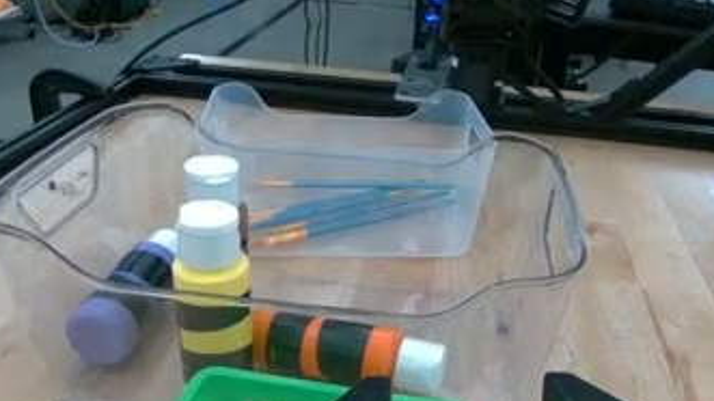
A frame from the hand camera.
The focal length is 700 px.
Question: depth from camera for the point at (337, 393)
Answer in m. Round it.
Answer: roughly 0.27 m

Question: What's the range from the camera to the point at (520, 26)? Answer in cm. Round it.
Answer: roughly 72 cm

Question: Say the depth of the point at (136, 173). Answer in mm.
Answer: roughly 447 mm

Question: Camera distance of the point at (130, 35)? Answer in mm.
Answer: roughly 4625 mm

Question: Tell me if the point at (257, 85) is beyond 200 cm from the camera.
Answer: no

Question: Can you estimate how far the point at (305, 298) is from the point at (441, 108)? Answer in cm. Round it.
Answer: roughly 20 cm

